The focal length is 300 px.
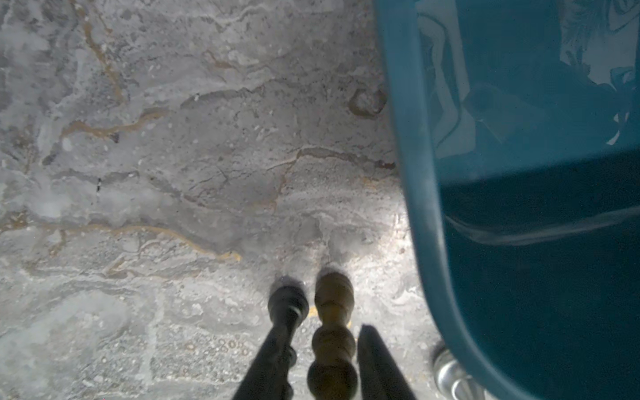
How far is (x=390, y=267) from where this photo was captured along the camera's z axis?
0.132 metres

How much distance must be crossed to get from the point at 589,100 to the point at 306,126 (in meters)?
0.104

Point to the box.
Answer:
(411, 162)

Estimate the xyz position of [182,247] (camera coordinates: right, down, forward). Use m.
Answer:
(-0.061, 0.019, 0.135)

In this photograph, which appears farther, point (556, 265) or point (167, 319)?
point (167, 319)

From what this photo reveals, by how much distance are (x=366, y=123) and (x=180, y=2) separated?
0.260 feet

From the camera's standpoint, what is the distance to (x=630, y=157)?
10.9 cm

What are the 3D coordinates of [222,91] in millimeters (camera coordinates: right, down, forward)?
(-38, -40, 113)

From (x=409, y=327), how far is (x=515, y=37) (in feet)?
0.390

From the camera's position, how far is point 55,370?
0.160 metres

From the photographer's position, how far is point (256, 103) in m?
0.113

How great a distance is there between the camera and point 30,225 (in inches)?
5.33

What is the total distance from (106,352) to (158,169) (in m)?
0.096

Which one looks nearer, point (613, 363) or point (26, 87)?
point (613, 363)

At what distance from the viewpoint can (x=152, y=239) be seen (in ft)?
0.441

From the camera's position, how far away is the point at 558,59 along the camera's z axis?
0.099m

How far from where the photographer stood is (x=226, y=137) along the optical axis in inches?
4.65

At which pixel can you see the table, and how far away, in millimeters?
(136, 153), 122 millimeters

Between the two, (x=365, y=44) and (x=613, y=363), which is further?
(x=365, y=44)
